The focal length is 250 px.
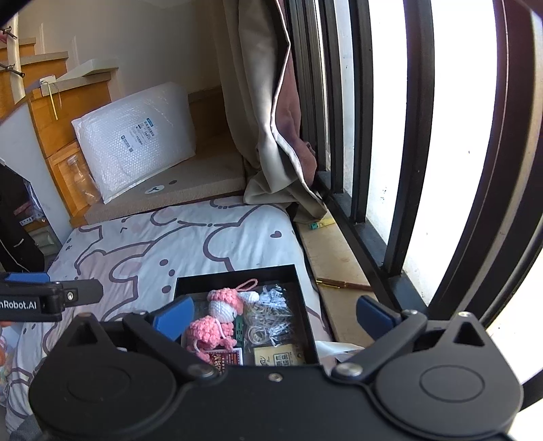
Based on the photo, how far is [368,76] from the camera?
308mm

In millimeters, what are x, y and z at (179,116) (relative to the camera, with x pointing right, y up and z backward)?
(-364, 437, -809)

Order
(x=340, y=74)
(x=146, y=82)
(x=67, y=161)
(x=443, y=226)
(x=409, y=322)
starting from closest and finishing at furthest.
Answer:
(x=409, y=322) < (x=443, y=226) < (x=340, y=74) < (x=67, y=161) < (x=146, y=82)

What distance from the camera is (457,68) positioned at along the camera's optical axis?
0.524 feet

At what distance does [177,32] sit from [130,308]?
3.725ft

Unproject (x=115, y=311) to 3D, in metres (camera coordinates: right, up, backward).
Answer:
(-0.327, -0.155, -0.415)

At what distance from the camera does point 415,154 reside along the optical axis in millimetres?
243

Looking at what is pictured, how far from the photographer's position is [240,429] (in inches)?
1.48

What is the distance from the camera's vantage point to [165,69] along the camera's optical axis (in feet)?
2.91

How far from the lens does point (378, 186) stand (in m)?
0.41

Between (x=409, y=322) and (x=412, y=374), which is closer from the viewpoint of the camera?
(x=412, y=374)

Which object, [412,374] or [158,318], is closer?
[412,374]

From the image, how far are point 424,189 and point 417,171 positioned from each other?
38mm

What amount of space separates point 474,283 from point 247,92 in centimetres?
63.7

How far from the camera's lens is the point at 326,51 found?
1.278 ft

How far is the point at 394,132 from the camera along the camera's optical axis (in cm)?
31.9

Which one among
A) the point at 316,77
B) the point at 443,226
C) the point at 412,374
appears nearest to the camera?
the point at 412,374

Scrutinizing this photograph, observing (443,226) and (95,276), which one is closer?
(443,226)

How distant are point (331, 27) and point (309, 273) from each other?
1.724 ft

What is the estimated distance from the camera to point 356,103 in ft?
1.15

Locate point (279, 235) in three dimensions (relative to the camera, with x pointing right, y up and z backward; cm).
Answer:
(0.4, -0.3, -56.9)

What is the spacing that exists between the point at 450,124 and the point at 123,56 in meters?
1.31

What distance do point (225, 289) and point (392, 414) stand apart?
13.87 inches
